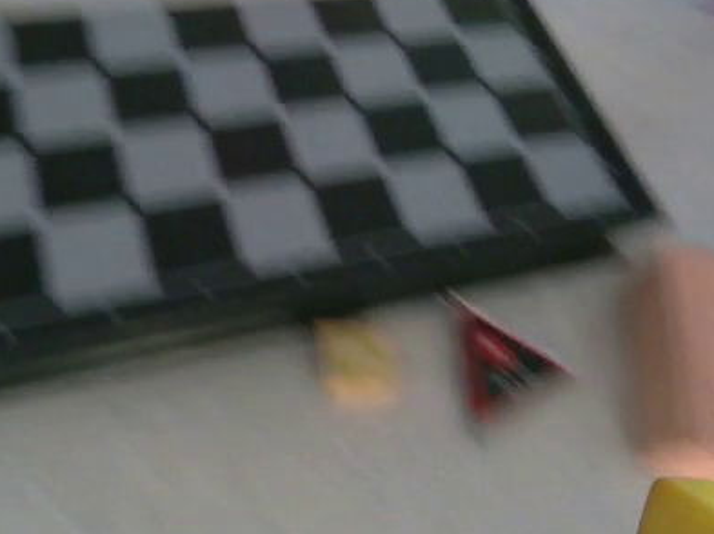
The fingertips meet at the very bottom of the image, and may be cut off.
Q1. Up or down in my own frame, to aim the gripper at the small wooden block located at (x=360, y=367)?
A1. down

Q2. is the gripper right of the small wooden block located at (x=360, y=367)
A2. no

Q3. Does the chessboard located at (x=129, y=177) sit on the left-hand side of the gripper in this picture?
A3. yes

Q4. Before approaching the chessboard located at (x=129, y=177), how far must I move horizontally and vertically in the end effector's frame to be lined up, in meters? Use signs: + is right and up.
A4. [-0.064, -0.036]

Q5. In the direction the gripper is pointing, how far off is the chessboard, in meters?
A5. 0.230

